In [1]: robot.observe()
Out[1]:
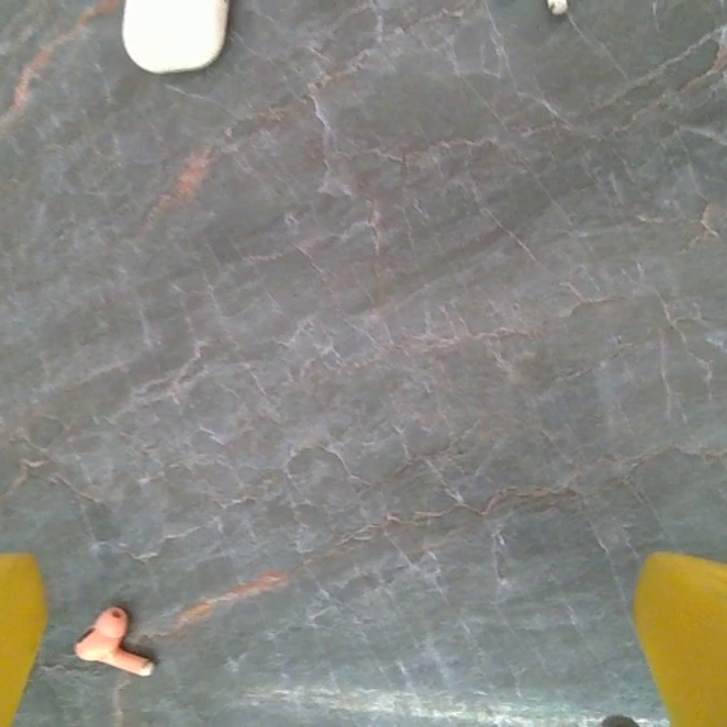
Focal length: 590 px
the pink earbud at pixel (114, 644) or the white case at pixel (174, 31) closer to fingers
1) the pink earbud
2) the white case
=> 1
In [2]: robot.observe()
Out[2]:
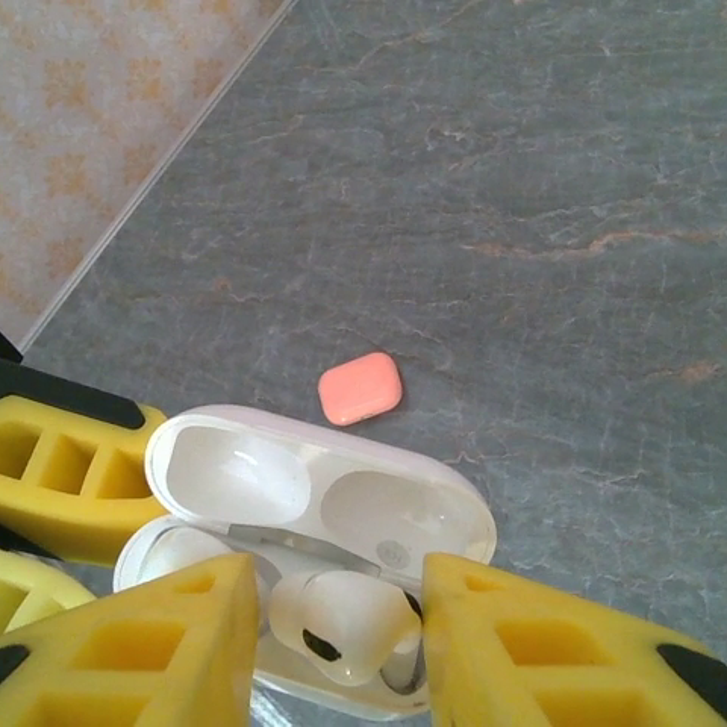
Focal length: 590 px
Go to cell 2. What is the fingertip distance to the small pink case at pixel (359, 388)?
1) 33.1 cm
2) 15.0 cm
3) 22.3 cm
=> 1
